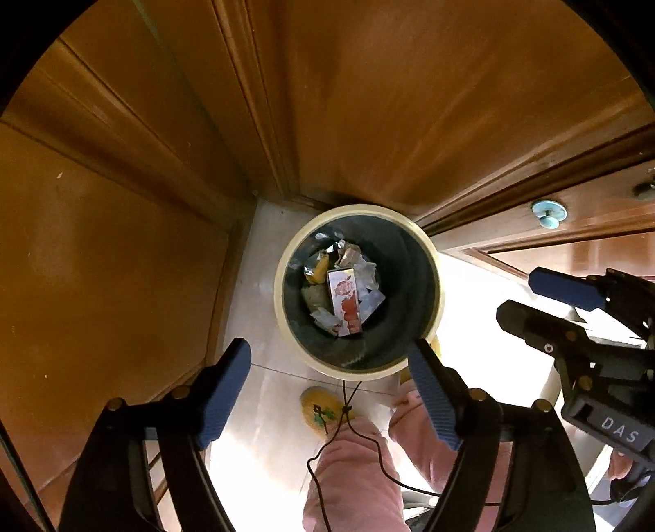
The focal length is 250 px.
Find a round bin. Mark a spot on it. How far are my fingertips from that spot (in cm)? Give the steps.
Where the fingertips would meet: pixel (325, 343), depth ≈ 13.1 cm
Round bin: pixel (389, 241), depth ≈ 40.4 cm
Forward = object depth − fingertip depth = 40.4 − 13.1 = 27.3 cm
Right of the fingertips ≈ 10.5 cm
Down from the fingertips ≈ -9.4 cm
Distance = √(forward² + right² + down²) = √(27.3² + 10.5² + (-9.4)²) = 30.7 cm
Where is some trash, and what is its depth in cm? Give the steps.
Position in the image: (339, 279)
Edges: (340, 269), (348, 334)
Apparent span = √((348 − 340)² + (334 − 269)²) = 65 px
Real span ≈ 12.9 cm
Distance = focal length × real span / apparent span = 250 × 12.9 / 65 = 49.6 cm
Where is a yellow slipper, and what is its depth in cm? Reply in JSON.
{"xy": [321, 407], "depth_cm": 51.4}
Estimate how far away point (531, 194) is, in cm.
15.4
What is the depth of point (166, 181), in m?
0.183
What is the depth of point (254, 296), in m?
0.526
